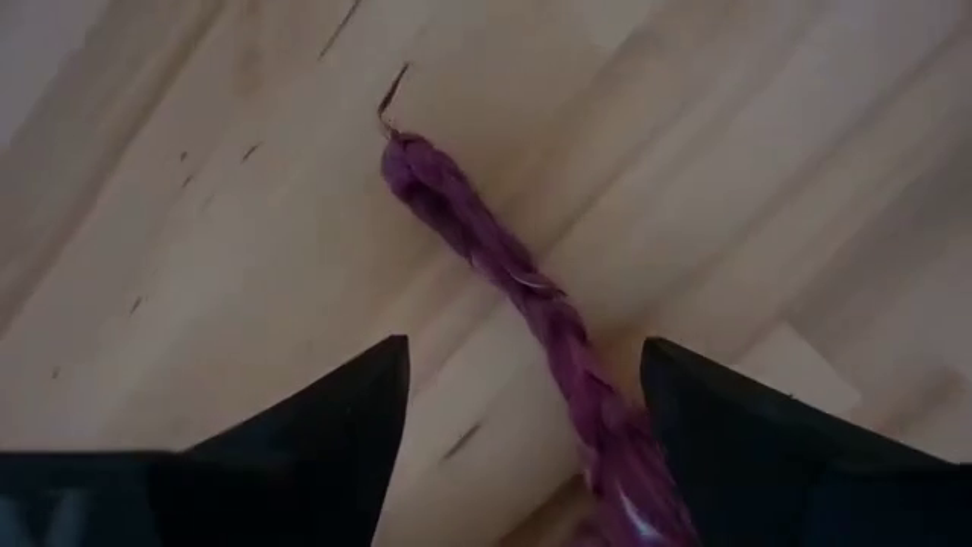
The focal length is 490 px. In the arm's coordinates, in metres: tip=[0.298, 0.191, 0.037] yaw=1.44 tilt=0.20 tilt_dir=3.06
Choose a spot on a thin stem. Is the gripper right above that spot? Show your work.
Thin stem: at (501, 274)
Where the gripper would land: (524, 321)
Gap right in the picture: about -0.007 m
Gap up in the picture: about 0.015 m
Picture right, in the arm's axes = (cos(yaw), sin(yaw)) = (cos(1.44), sin(1.44)) = (0.130, 0.991)
Picture up, in the arm's axes = (-sin(yaw), cos(yaw)) = (-0.991, 0.130)
Move = gap right * picture right + gap up * picture up = -0.007 * (0.130, 0.991) + 0.015 * (-0.991, 0.130) = (-0.016, -0.005) m
Target = tip + move = (0.298, 0.191) + (-0.016, -0.005) = (0.282, 0.186) m
Length of the move = sqrt((-0.016)^2 + (-0.005)^2) = 0.017 m
Lined up (within 0.02 m)? 0.017 < 0.02, so yes
